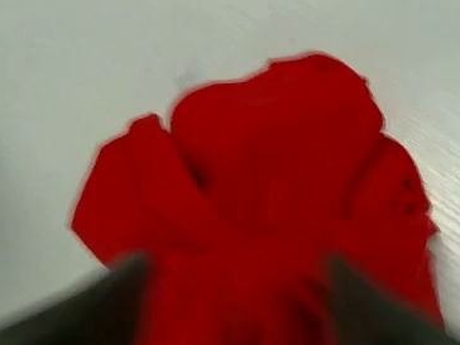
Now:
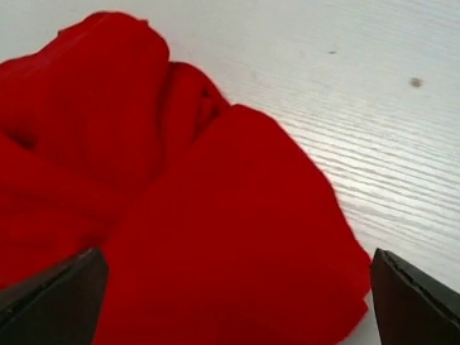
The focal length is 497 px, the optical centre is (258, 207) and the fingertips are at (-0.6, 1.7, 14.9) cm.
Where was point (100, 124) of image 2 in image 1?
[284, 186]
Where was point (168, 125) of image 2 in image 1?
[355, 209]
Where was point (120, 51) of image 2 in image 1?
[332, 114]
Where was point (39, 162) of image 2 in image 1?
[207, 207]
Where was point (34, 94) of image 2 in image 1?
[230, 136]
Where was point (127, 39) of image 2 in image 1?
[344, 100]
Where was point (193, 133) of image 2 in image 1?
[382, 224]
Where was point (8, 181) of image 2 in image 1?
[172, 211]
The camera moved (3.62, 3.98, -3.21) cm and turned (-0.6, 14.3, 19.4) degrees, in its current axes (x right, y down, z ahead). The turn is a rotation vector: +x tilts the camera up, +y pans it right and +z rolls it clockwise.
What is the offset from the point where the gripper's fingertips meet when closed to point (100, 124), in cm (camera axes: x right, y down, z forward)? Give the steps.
Same point in image 1: (284, 186)
Lens distortion: small
Corrected for the turn = (284, 186) rotated by (0.6, -14.3, -19.4) degrees = (151, 194)
Shift in y = 194 - 124 = 70 px
Pixels from centre = 194 - 207 = -13 px
Depth = (focal length * move down - pixels from centre * move ahead) / shift = (497 * 3.98 - (-13) * (-3.21)) / 70 = (1978.06 - 41.73) / 70 = 1936.33 / 70 = 27.7 cm
Right of the camera = (x - centre x) * depth / focal length = (100 - 258) * 27.7 / 497 = -8.8 cm
Down from the camera = (y - centre y) * depth / focal length = (124 - 207) * 27.7 / 497 = -4.6 cm
Offset = (right, down, depth) - fingertips = (-8.8, -4.6, 27.7) - (-0.6, 1.7, 14.9) = (-8.2, -6.3, 12.8) cm
If I closed now, would that point be between the fingertips? no
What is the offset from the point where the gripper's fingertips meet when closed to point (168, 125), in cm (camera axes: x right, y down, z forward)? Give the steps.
Same point in image 1: (355, 209)
Lens distortion: small
Corrected for the turn = (355, 209) rotated by (0.6, -14.3, -19.4) degrees = (226, 193)
Shift in y = 193 - 125 = 68 px
Pixels from centre = 193 - 207 = -14 px
Depth = (focal length * move down - pixels from centre * move ahead) / shift = (497 * 3.98 - (-14) * (-3.21)) / 68 = (1978.06 - 44.94) / 68 = 1933.12 / 68 = 28.4 cm
Right of the camera = (x - centre x) * depth / focal length = (168 - 258) * 28.4 / 497 = -5.1 cm
Down from the camera = (y - centre y) * depth / focal length = (125 - 207) * 28.4 / 497 = -4.7 cm
Offset = (right, down, depth) - fingertips = (-5.1, -4.7, 28.4) - (-0.6, 1.7, 14.9) = (-4.5, -6.4, 13.5) cm
If I closed now, would that point be between the fingertips? no
